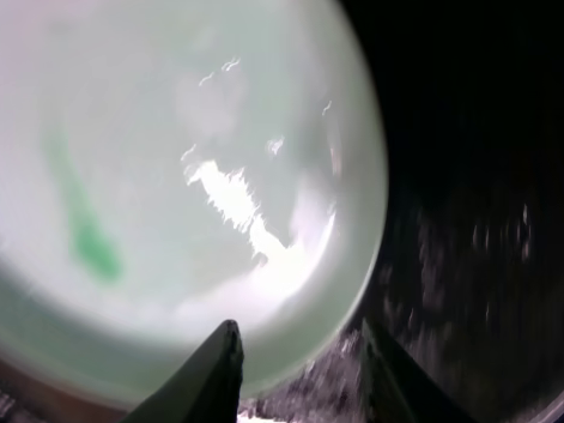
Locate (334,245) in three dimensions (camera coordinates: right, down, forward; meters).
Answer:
(0.019, 0.012, 0.138)

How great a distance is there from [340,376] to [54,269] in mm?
126

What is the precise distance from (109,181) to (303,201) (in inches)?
2.88

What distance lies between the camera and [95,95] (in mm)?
135

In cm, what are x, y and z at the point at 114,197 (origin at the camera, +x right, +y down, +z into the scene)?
(-6.3, -0.5, 14.9)

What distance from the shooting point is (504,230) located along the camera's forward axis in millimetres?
123

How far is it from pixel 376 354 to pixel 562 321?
9.6cm

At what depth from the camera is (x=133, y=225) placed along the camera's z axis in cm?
15.2

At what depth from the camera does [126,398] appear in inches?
6.93

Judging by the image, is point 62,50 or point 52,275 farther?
point 52,275

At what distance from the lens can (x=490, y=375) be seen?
0.472 feet

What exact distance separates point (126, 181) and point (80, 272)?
4.7cm

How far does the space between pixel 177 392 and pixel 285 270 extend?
0.284 feet

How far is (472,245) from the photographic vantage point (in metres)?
0.128

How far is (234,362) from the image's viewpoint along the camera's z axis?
0.086 metres

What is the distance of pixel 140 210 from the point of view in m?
0.149

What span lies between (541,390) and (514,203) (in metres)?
0.076

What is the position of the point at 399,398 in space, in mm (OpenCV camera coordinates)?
(18, 29, 60)

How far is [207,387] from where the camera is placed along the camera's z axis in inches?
2.55
